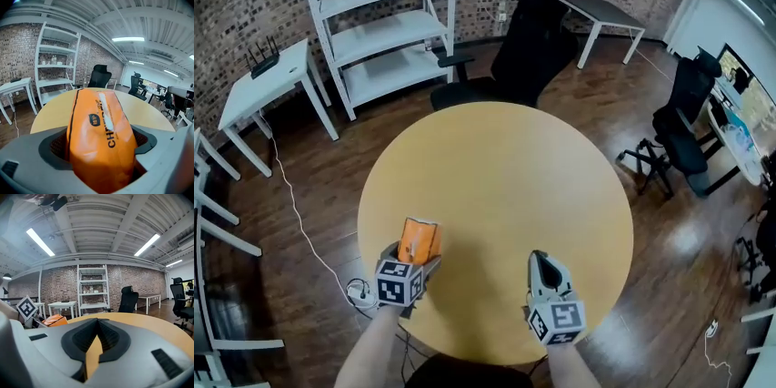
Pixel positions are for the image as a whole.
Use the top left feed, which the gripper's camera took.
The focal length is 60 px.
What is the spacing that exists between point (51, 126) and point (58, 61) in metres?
1.937

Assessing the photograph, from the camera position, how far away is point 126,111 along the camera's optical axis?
1.143ft

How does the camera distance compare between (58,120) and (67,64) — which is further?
(67,64)

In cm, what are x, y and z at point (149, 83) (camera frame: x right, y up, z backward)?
(435.8, 112.9, -360.5)

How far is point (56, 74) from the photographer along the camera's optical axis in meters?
1.497

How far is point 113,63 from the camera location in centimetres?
339.2

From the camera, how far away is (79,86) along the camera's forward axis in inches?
43.86

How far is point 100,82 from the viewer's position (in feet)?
3.528

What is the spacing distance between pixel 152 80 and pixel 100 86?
16.768ft

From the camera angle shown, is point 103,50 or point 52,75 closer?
point 52,75

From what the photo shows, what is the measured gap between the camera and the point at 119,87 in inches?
164.53

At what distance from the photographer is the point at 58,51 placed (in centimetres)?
109.2

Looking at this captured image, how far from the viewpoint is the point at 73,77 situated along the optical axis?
4.702 ft

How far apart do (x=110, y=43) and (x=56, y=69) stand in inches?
99.33

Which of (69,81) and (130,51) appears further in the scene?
(130,51)

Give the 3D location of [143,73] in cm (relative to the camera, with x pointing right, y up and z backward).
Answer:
(387.4, 195.9, -368.3)

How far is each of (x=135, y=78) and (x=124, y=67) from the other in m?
3.905
